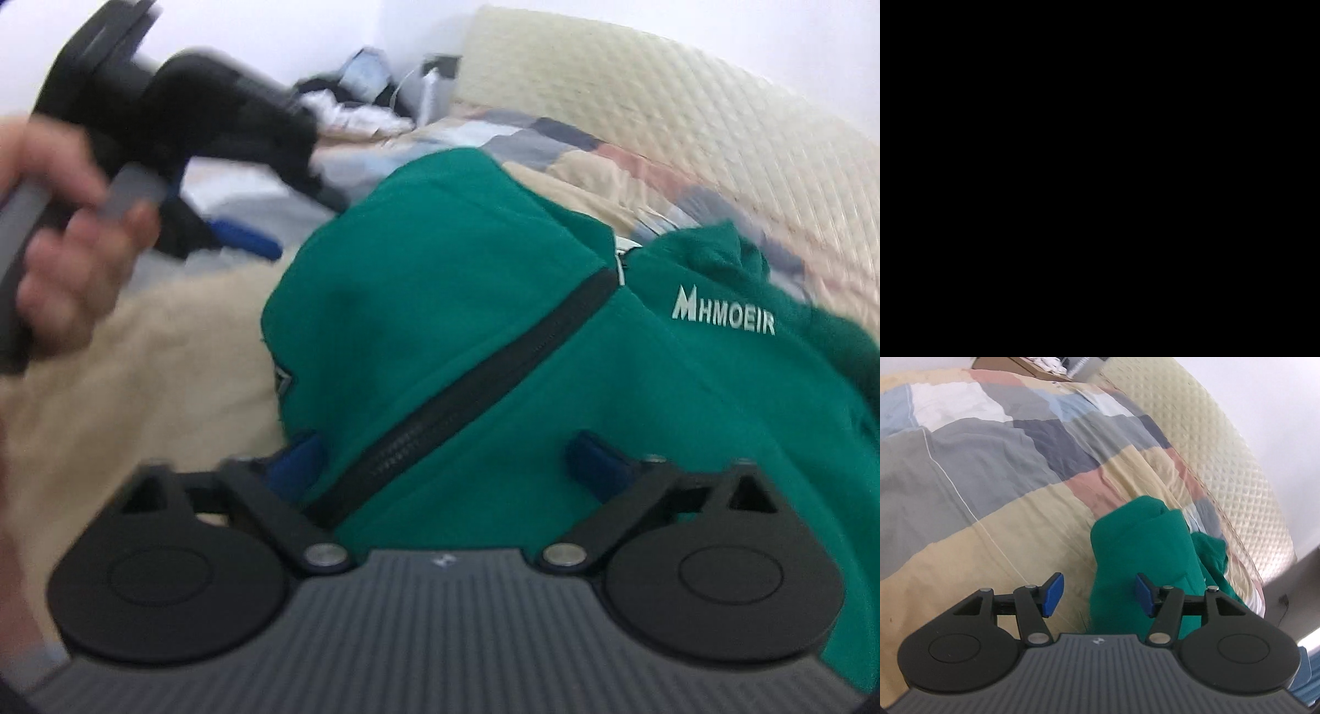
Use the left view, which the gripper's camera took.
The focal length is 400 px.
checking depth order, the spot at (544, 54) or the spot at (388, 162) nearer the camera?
The spot at (388, 162).
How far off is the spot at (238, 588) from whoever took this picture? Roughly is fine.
0.04 meters.
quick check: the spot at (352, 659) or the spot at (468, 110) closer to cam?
The spot at (352, 659).
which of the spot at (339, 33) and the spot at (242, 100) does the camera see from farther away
The spot at (339, 33).
